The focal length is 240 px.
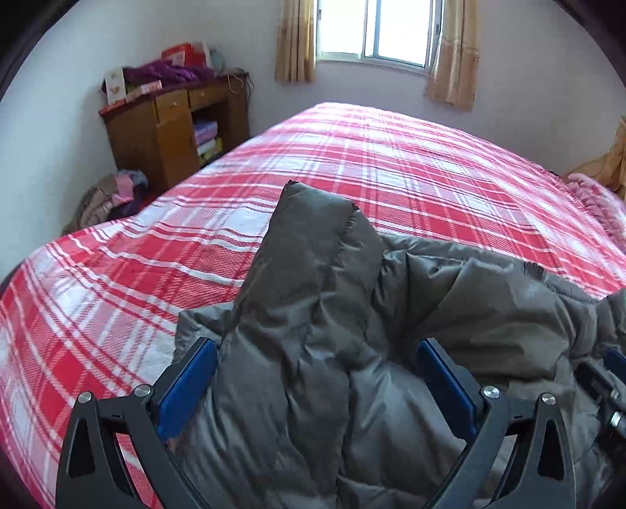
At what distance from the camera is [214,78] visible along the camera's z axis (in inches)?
45.10

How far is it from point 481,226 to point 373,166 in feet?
0.634

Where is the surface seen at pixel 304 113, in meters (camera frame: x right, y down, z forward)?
(-0.039, -0.549, 0.711)

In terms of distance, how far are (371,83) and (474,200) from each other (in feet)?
5.879

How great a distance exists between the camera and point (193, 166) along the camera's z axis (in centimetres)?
132.0

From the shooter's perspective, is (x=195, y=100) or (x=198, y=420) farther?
(x=195, y=100)

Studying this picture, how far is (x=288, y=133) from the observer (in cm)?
48.9

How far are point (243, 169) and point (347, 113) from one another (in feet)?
2.067

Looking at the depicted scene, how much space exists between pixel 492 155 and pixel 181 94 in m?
1.578

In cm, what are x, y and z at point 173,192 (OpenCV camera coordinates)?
(-21.1, -11.6, 29.7)

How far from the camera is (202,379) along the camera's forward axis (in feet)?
0.279

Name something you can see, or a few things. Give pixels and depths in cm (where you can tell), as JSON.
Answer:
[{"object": "bed", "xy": [117, 274], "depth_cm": 18.2}, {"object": "grey puffer jacket", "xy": [352, 313]}]

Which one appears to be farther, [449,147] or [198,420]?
[449,147]

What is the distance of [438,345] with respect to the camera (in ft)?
0.301

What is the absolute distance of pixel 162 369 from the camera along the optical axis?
0.421 ft

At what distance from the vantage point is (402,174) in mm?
344

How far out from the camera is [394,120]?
0.749m
